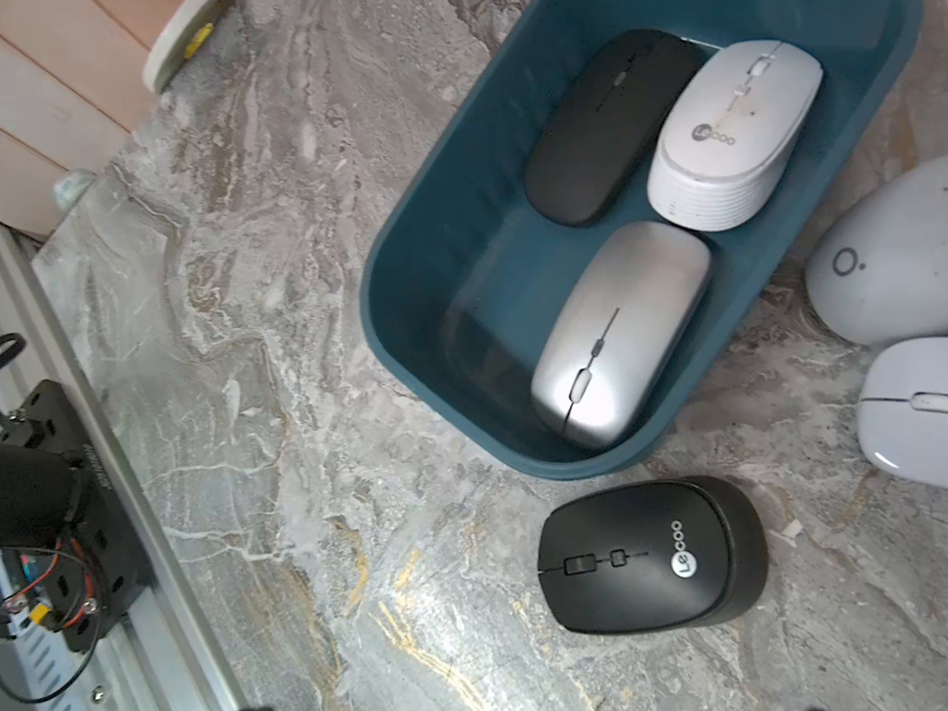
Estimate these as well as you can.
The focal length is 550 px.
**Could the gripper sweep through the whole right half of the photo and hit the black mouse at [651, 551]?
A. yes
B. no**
A.

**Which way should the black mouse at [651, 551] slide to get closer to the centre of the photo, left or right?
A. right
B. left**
B.

